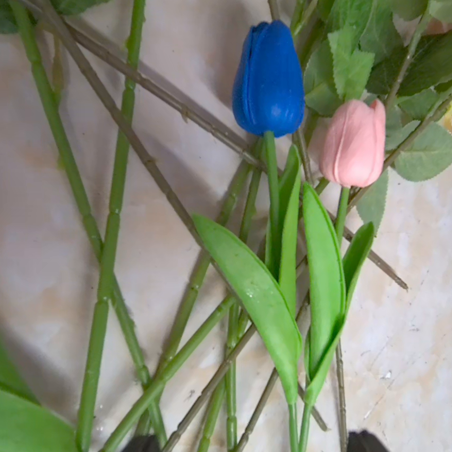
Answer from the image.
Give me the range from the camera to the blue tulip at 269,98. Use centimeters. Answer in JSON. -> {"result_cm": 15.2}
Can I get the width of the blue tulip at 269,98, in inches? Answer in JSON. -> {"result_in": 1.2}
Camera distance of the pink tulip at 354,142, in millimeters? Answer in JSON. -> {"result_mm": 182}
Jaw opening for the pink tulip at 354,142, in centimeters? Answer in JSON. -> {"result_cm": 3.2}
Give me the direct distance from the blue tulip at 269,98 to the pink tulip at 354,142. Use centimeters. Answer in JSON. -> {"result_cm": 5.5}
